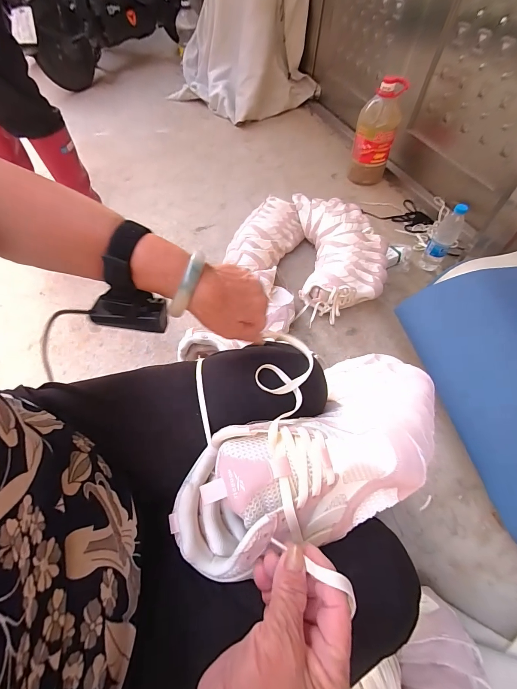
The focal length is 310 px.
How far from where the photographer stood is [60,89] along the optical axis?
171.9 cm

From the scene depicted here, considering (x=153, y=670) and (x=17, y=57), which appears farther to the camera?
(x=17, y=57)

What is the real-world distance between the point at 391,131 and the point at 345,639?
1377mm

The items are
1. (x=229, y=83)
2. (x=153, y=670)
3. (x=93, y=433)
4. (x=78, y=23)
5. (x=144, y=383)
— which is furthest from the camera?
(x=78, y=23)

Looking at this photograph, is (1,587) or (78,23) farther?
(78,23)

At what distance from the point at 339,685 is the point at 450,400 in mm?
655

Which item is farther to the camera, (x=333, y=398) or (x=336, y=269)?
(x=336, y=269)

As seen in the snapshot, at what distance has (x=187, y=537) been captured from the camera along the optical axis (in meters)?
0.26

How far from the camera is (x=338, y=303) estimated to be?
0.89 metres

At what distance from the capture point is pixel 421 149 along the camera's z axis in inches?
52.69

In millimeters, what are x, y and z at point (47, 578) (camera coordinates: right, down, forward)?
(-131, 145, 195)

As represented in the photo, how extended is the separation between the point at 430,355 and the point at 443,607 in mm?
462

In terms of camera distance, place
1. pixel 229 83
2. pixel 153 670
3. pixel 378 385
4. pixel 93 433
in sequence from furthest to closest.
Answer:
pixel 229 83
pixel 378 385
pixel 93 433
pixel 153 670

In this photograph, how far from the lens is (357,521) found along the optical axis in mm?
288

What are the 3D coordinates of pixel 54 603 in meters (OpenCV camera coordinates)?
(-0.125, 0.159, 0.192)

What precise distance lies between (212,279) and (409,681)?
614 millimetres

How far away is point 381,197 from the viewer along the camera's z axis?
1.26 m

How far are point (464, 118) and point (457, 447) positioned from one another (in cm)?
101.8

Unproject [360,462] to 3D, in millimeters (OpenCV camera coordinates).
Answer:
(85, 99, 263)

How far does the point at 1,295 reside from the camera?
39.57 inches

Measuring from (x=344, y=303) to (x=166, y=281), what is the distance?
2.319ft

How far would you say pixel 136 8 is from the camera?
1.73 meters

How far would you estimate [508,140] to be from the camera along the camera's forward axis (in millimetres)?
931
